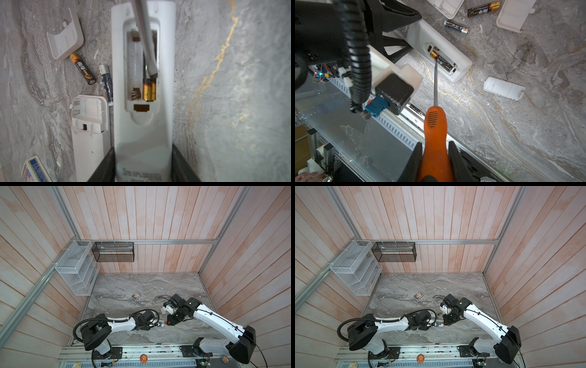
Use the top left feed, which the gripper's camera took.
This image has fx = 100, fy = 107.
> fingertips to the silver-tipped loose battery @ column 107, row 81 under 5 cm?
Nope.
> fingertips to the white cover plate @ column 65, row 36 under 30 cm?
Yep.
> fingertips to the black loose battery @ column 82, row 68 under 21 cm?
Yep.
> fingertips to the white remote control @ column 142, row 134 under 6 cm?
Yep.
